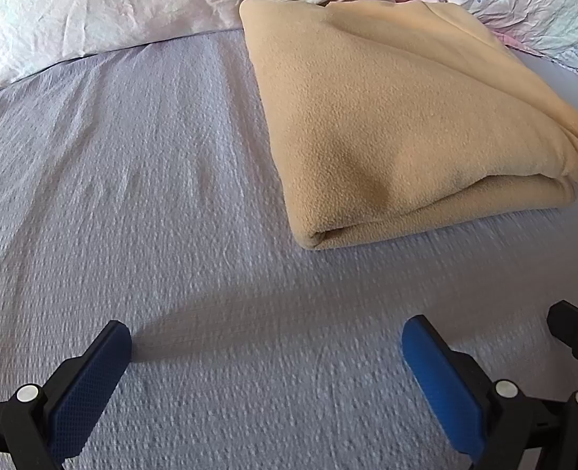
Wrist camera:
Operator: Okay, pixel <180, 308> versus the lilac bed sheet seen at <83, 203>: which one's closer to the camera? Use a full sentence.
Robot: Of pixel <180, 308> and the lilac bed sheet seen at <83, 203>, nearest the camera position is pixel <180, 308>.
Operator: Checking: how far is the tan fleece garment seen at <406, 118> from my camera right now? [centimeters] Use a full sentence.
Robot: Looking through the camera, the tan fleece garment seen at <406, 118> is about 12 cm away.
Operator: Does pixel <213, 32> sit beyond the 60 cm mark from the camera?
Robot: No
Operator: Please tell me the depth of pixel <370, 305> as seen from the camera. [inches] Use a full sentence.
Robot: The camera sees pixel <370, 305> at a depth of 5 in.
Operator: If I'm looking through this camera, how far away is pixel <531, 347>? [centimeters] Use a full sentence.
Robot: From the lens, pixel <531, 347> is about 11 cm away.
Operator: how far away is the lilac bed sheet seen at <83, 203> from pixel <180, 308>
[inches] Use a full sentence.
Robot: In the real scene, pixel <180, 308> and the lilac bed sheet seen at <83, 203> are separated by 3 in, point to point.
